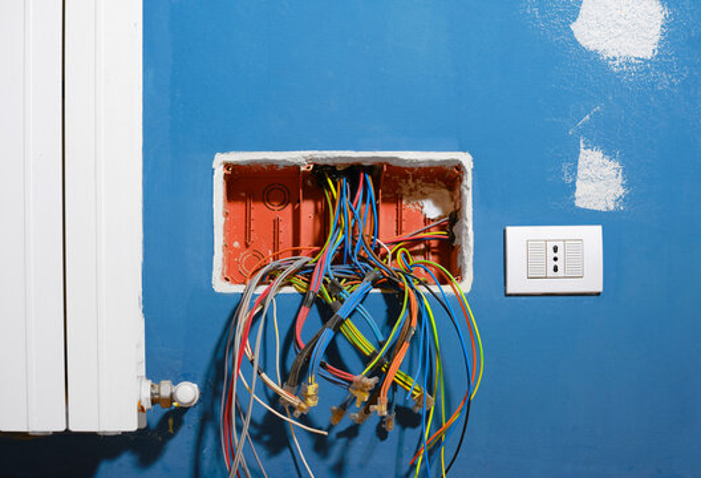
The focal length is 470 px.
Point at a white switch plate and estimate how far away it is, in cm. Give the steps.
Position in the image: (554, 259)
Edge pixels: (505, 259), (603, 260)
Size in pixels = sqrt((603 - 505)^2 + (260 - 259)^2) = 98 px
Actual size: about 11.5 cm
Depth = focal length * actual size / size in pixels = 470 * 11.5 / 98 = 55.2 cm
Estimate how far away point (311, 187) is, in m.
0.59
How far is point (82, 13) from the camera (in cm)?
44.6
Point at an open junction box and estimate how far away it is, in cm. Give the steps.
Position in the image: (303, 215)
Edge pixels: (215, 213), (470, 199)
Size in pixels = sqrt((470 - 215)^2 + (213 - 199)^2) = 255 px
Actual size: about 32.0 cm
Depth = focal length * actual size / size in pixels = 470 * 32.0 / 255 = 59.0 cm
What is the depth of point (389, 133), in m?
0.55
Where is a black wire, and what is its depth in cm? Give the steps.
Position in the image: (461, 436)
Edge pixels: (446, 473), (471, 400)
Size in pixels = sqrt((471 - 446)^2 + (473 - 400)^2) = 77 px
Actual size: about 9.0 cm
Depth = focal length * actual size / size in pixels = 470 * 9.0 / 77 = 54.9 cm
